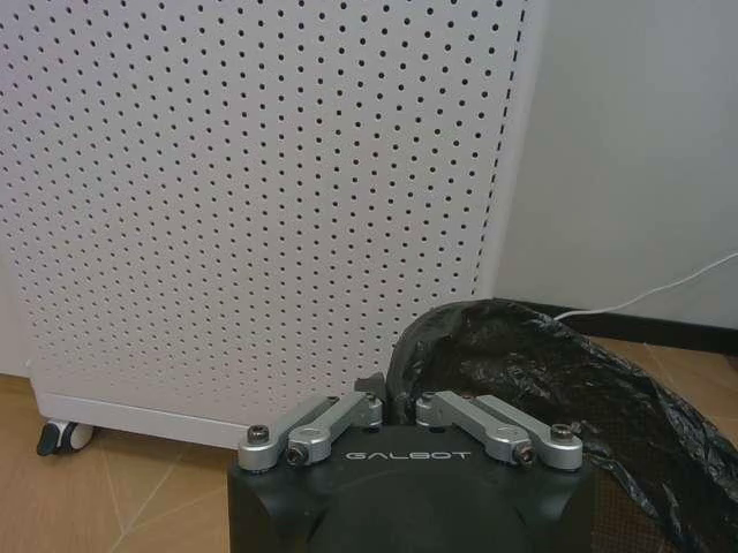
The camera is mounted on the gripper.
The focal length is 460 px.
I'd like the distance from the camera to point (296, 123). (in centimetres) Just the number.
38.6
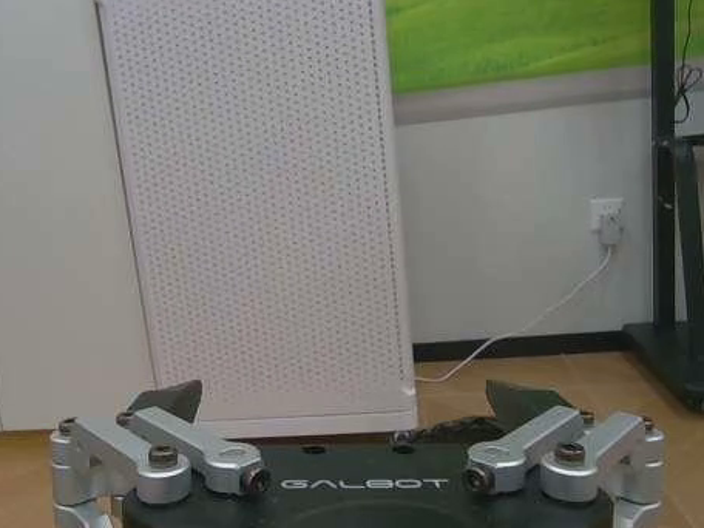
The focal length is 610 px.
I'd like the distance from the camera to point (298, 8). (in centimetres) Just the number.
109.8
